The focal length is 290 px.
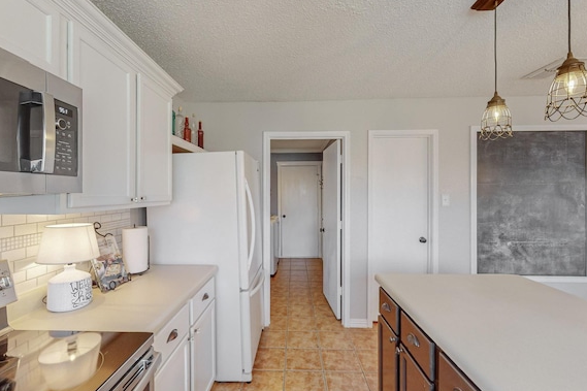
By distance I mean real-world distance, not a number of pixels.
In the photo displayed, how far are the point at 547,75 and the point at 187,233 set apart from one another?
2.95 metres

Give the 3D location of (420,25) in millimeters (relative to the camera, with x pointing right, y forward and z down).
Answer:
(720, 1655, -968)

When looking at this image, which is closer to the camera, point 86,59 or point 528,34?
point 86,59

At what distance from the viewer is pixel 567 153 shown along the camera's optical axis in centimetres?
286

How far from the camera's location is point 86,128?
1.11m

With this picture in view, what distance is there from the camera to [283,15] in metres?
1.55

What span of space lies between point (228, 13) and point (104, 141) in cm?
92

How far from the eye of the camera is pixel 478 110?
2880mm

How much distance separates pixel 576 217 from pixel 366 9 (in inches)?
116

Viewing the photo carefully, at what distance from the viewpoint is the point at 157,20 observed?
62.0 inches

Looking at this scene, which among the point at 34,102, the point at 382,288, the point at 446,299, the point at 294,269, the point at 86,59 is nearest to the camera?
the point at 34,102

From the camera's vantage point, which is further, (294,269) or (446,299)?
(294,269)

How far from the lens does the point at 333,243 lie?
317cm

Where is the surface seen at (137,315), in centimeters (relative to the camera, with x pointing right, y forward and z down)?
(-66, 122, 51)

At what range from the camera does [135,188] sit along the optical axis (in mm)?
1477

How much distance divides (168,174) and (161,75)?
1.97ft

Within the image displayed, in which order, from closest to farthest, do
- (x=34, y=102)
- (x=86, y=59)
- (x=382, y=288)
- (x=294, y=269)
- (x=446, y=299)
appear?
(x=34, y=102), (x=86, y=59), (x=446, y=299), (x=382, y=288), (x=294, y=269)

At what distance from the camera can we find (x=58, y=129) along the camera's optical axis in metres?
0.88

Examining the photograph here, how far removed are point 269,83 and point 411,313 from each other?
6.66 feet

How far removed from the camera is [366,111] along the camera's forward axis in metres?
2.93

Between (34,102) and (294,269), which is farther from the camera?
(294,269)

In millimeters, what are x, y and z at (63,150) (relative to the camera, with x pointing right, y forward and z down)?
(-736, 904, -145)

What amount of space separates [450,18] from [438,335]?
63.0 inches
